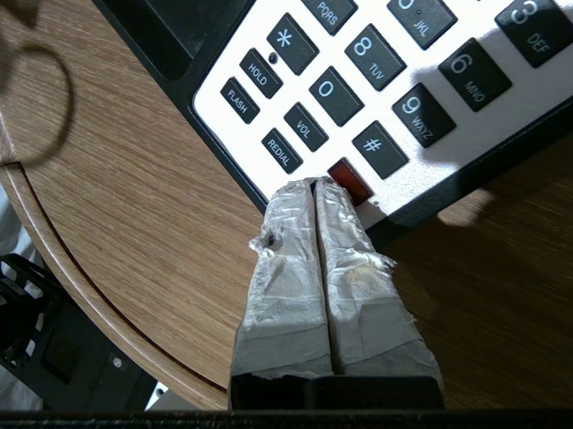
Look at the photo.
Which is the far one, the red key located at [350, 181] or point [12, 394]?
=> It's point [12, 394].
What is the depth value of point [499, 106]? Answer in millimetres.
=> Maybe 95 millimetres.
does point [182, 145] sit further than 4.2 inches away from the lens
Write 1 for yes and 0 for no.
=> 1
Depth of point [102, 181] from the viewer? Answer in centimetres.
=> It's 21.8 centimetres away.
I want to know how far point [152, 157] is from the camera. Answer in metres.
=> Its depth is about 0.198 metres.
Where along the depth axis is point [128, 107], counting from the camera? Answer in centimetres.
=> Somewhere near 19.3 centimetres.
